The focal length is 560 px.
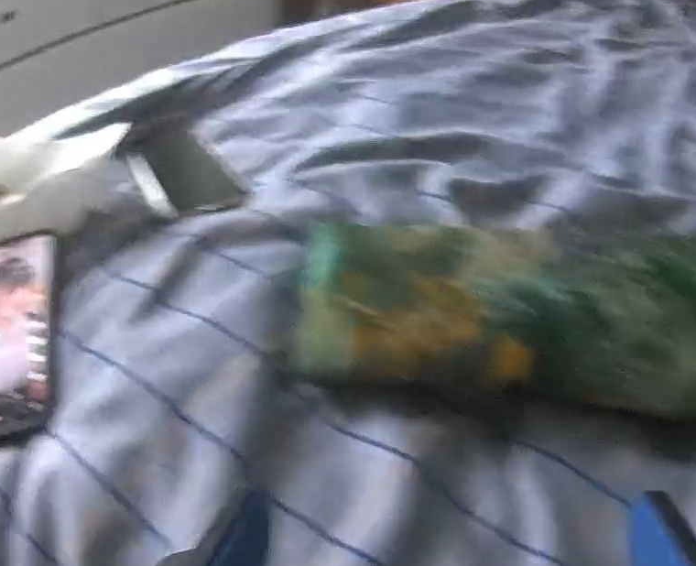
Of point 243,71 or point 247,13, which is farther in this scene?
point 247,13

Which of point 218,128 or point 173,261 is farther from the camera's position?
point 218,128

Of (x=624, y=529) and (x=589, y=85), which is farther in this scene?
(x=589, y=85)

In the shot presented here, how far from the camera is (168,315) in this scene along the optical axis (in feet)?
1.067

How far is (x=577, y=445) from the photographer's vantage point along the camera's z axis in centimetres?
26.4

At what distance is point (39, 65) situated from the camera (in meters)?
1.410

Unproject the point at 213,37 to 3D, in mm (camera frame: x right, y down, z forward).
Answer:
(-501, -874, 1855)

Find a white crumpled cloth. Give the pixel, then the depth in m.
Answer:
(12,183), 0.396 m

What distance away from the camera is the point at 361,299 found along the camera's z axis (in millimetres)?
308

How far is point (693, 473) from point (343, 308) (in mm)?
211

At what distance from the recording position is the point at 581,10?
1080 mm

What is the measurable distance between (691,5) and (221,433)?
1.565 m

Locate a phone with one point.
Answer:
[7, 339]

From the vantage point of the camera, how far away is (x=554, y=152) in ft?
1.654

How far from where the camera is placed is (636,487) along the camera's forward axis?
24.5 centimetres

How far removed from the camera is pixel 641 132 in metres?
0.593

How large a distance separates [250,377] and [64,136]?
0.376 meters

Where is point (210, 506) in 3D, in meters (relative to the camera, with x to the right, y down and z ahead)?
(-0.065, 0.098, 0.237)

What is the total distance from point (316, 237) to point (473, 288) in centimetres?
10.9
